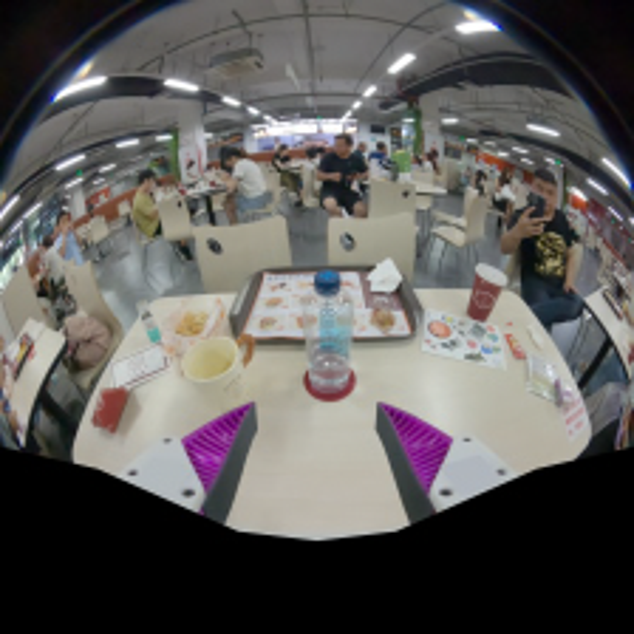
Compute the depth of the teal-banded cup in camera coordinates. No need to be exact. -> The camera can't see the teal-banded cup from here.
Verify: the tray @ <284, 307> has smaller depth from the camera than pixel <159, 392>. True or false? -> false
Estimate, in the real 3D scene, the distance from the yellow bowl @ <208, 360> to pixel <476, 476>. No need to be exact. -> My estimate is 15 inches.
I'd like to know which is nearer the camera: pixel <335, 383> or pixel <343, 502>. -> Pixel <343, 502> is nearer.
As seen in the photo, which lies farther from the camera: pixel <131, 414> or pixel <417, 335>? -> It would be pixel <417, 335>.
Less than 9 inches from the camera: is that where the red cup is? True or false? -> false
